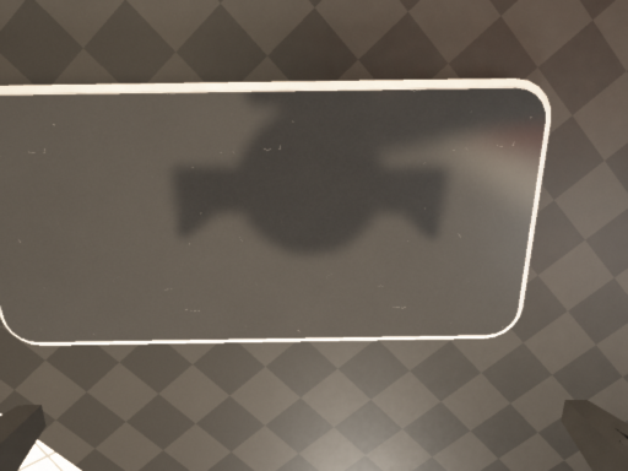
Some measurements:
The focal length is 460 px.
distance from the phone at (268, 210) to the surface at (87, 162) is roughly 4.4 centimeters
Along the camera's viewing axis, the phone at (268, 210) is 11.4 centimeters out.
Looking through the camera, the surface at (306, 104) is about 10.6 centimeters away.
